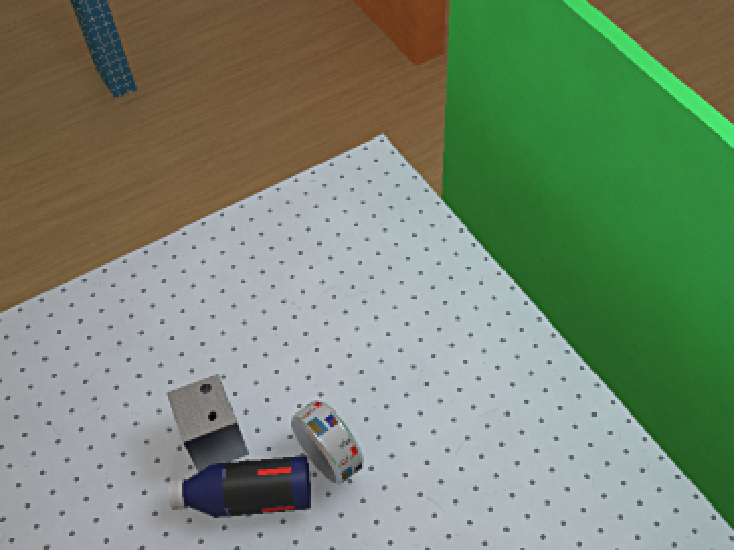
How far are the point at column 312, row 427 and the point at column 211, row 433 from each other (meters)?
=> Approx. 0.102 metres.
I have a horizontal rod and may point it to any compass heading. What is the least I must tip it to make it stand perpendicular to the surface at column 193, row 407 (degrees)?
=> Approx. 90 deg.
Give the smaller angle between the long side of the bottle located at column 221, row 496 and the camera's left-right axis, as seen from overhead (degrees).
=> Approx. 4 deg.
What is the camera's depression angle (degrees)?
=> Approx. 53 deg.
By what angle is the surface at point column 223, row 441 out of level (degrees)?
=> Approx. 90 deg.
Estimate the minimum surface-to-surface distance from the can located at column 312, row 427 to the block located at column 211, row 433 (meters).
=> Approx. 0.051 metres.
